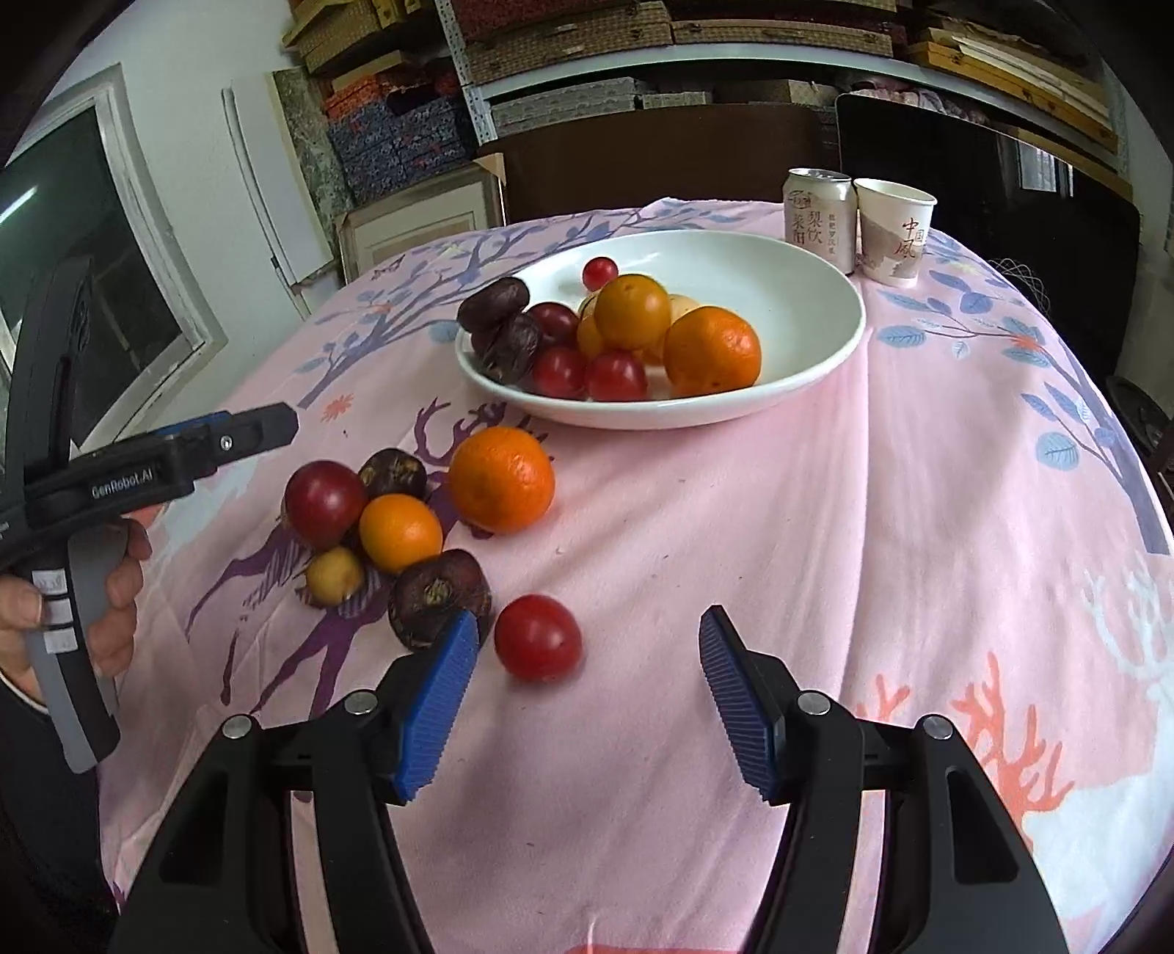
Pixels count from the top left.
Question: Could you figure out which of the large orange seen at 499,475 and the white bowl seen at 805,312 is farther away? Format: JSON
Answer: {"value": "white bowl"}

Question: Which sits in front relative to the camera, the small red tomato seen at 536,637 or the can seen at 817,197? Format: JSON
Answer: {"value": "small red tomato"}

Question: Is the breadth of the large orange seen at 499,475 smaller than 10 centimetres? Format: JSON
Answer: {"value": true}

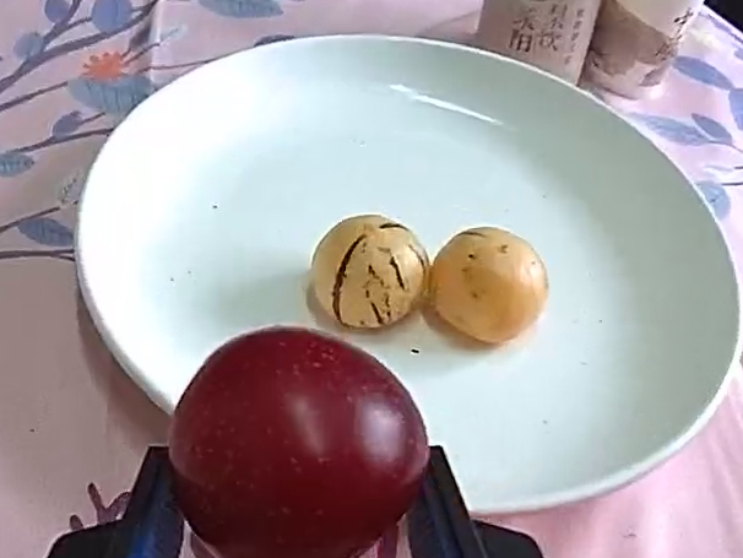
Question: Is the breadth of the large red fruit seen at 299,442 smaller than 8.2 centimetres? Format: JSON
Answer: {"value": true}

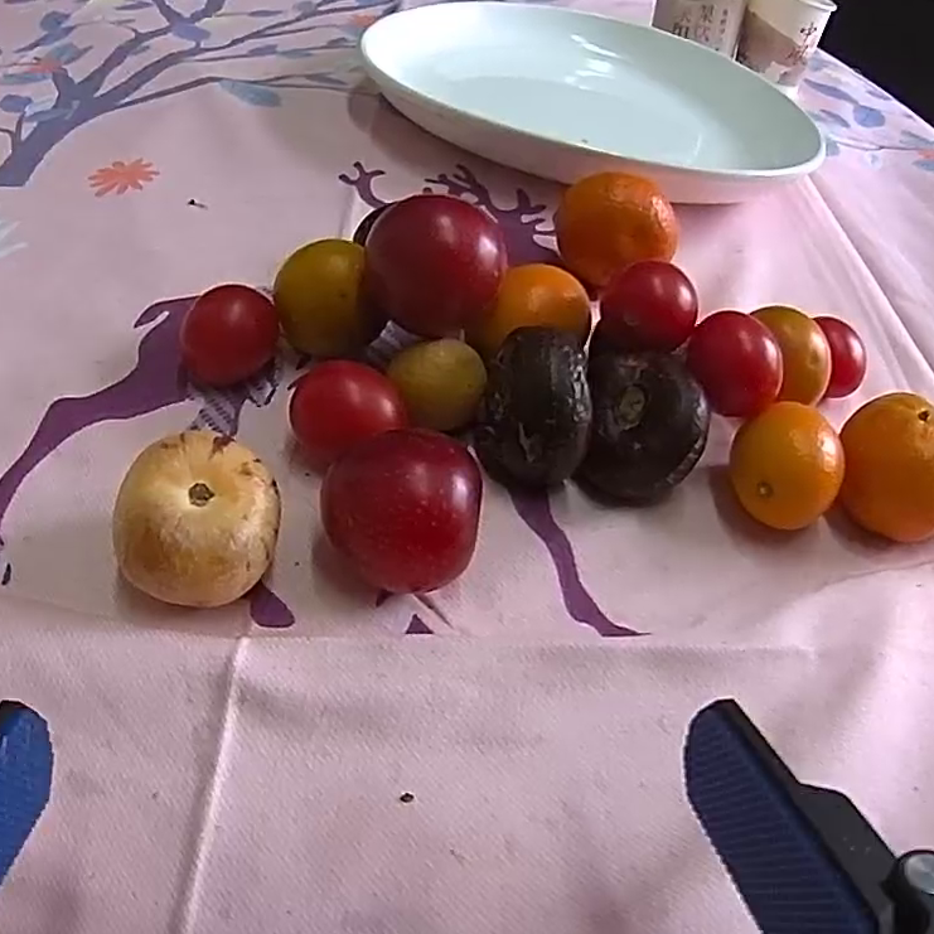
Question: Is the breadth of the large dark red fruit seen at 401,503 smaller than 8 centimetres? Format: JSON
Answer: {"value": true}

